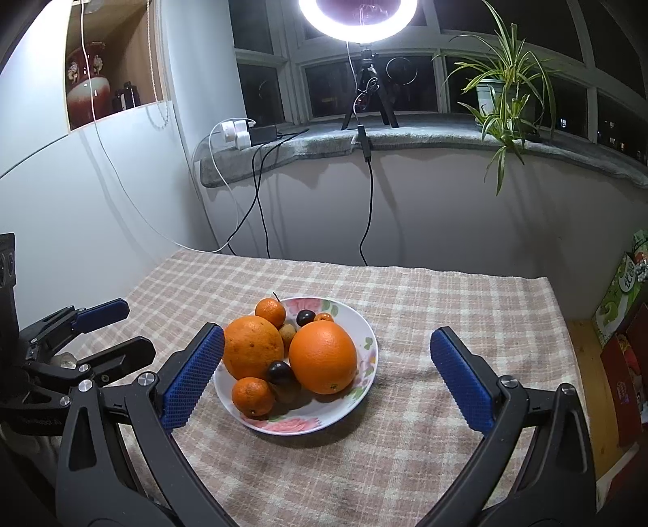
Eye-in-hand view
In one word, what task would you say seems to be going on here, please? Grasping
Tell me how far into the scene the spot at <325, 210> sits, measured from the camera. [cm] 54.6 cm
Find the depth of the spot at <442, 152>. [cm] 38.8 cm
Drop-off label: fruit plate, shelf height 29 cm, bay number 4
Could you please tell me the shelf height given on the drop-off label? 29 cm
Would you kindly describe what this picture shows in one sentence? Black gripper arms with blue textured pads reach over a checked tablecloth towards a floral plate of fruit, with a lit ring light and a potted plant on the windowsill behind.
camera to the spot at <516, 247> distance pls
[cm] 42.5 cm
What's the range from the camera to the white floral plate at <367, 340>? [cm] 25.1 cm
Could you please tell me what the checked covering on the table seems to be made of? Woven fabric
